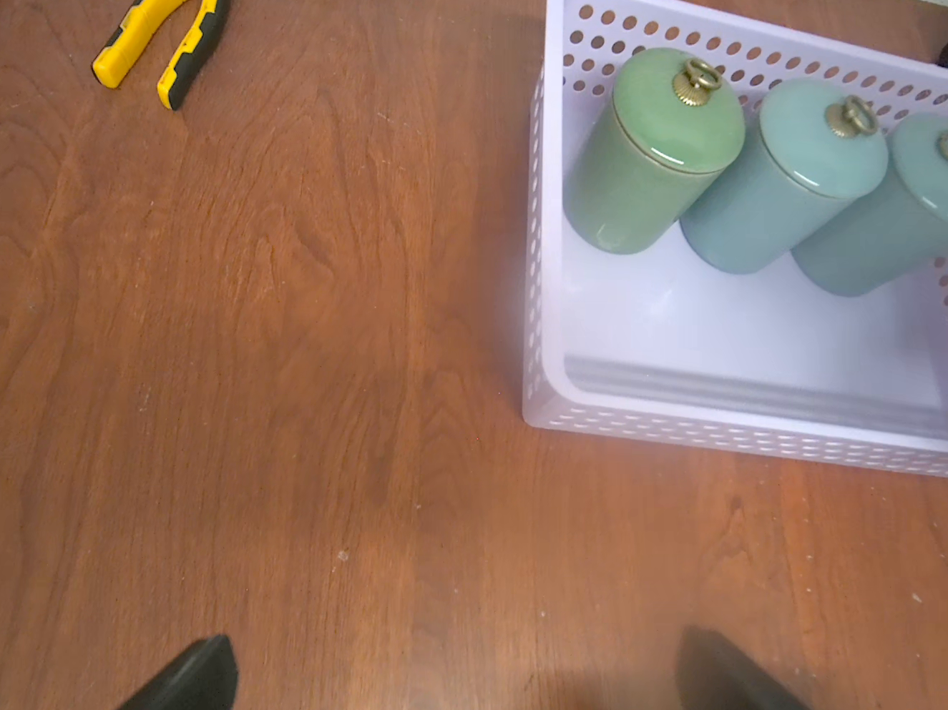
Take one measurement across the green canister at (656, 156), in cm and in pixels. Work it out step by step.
True size ≈ 7.2 cm
Opposite edges: (593, 125), (709, 183)
Size in the image = √((709 - 593)² + (183 - 125)²) = 130 px
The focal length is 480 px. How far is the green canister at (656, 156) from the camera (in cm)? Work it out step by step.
Depth = focal length · true size / size in the image = 480 · 7.2 / 130 = 26.6 cm
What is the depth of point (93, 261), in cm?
27.3
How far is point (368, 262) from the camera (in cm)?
30.3
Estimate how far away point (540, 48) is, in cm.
38.3
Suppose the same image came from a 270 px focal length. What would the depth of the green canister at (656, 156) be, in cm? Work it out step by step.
Depth = focal length · true size / size in the image = 270 · 7.2 / 130 = 15.0 cm
